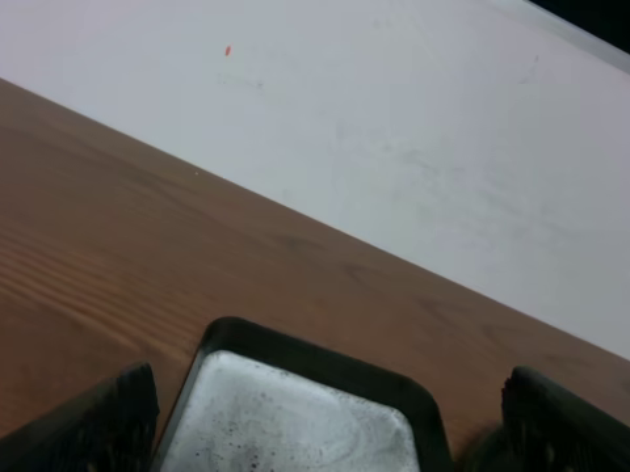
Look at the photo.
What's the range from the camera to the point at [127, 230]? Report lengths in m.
around 0.423 metres
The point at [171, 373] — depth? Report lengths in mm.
around 305 millimetres
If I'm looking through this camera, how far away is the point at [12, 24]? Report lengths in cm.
around 55.5 centimetres
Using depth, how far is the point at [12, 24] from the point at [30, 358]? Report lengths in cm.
around 49.4 centimetres
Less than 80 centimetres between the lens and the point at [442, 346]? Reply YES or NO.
YES
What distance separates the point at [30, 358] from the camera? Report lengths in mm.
around 272 millimetres
